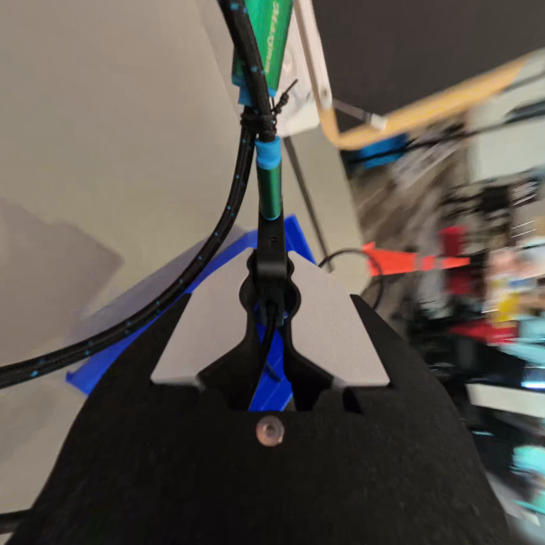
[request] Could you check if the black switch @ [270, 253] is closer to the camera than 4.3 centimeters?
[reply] no
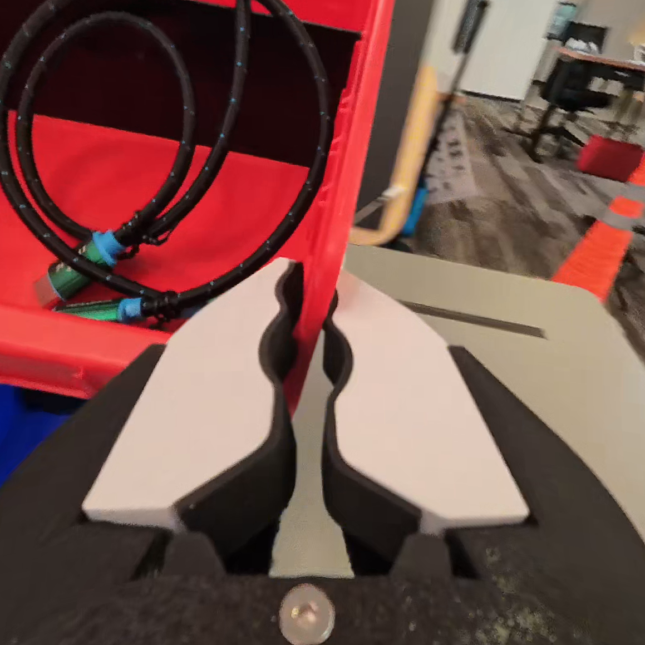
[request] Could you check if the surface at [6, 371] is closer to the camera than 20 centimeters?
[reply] yes
